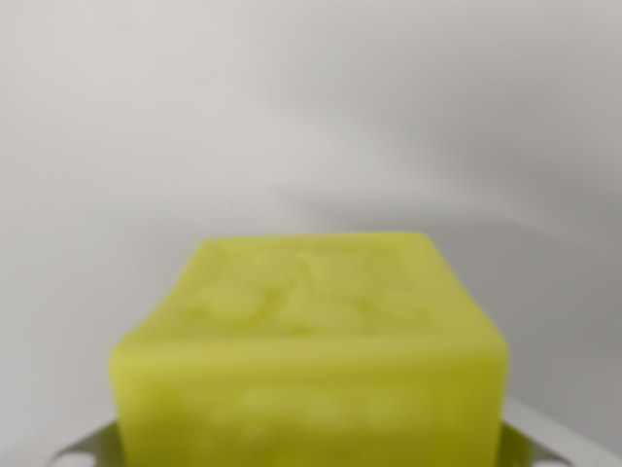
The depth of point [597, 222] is 175 millimeters.
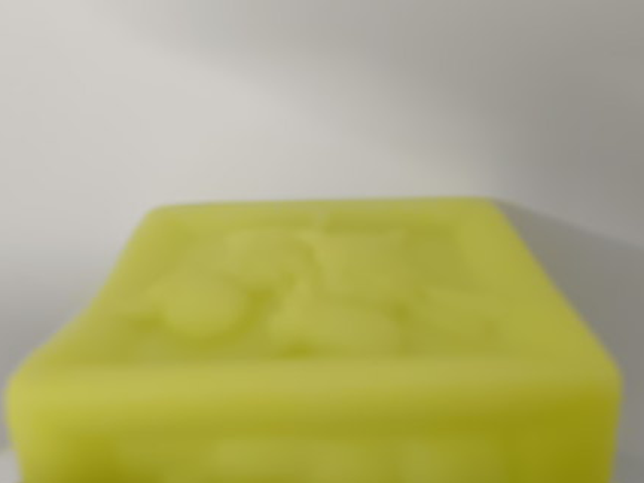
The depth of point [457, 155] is 111 millimeters.
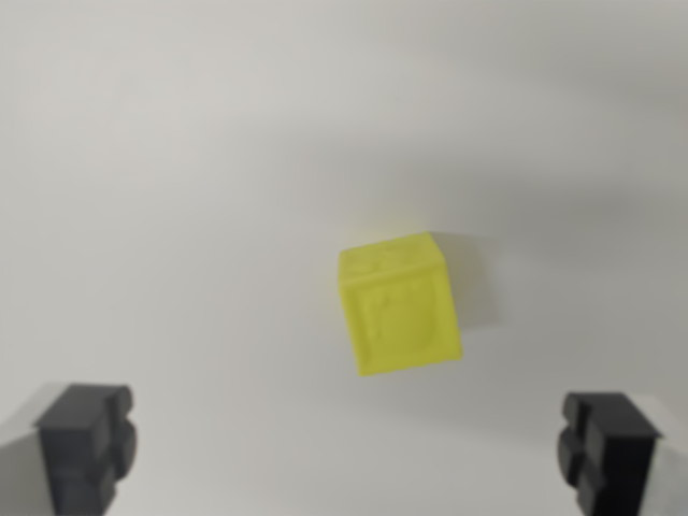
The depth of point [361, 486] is 360 millimeters.
